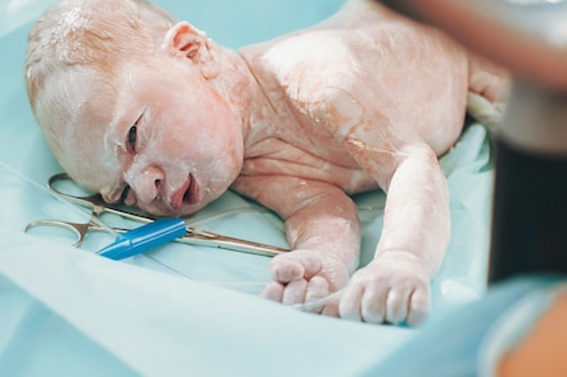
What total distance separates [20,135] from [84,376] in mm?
510

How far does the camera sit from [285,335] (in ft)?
1.58

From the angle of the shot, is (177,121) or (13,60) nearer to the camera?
(177,121)

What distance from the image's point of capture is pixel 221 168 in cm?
87

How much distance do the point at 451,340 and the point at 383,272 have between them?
1.07 ft

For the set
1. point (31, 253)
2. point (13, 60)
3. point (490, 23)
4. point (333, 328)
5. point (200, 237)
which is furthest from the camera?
point (13, 60)

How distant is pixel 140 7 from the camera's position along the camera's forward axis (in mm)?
947

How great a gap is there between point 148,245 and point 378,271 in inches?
9.3

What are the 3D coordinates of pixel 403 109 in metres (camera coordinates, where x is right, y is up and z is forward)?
(0.13, 0.08, 0.93)

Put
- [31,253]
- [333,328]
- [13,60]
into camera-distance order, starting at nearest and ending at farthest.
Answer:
[333,328], [31,253], [13,60]

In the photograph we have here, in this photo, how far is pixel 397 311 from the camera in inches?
24.3

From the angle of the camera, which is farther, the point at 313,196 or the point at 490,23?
the point at 313,196

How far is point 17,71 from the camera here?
3.39 ft

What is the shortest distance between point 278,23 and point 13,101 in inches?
14.7

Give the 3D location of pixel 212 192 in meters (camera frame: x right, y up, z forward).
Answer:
(-0.07, 0.00, 0.88)

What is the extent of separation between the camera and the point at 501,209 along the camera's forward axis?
1.12 ft

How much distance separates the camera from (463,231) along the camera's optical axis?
794 millimetres

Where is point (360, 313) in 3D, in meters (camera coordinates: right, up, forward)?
(0.05, -0.09, 0.63)

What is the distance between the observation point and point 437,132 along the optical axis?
948 mm

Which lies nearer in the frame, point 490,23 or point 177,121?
point 490,23

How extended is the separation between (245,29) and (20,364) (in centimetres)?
72

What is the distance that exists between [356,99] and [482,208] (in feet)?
0.51

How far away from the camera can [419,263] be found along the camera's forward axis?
0.69 meters
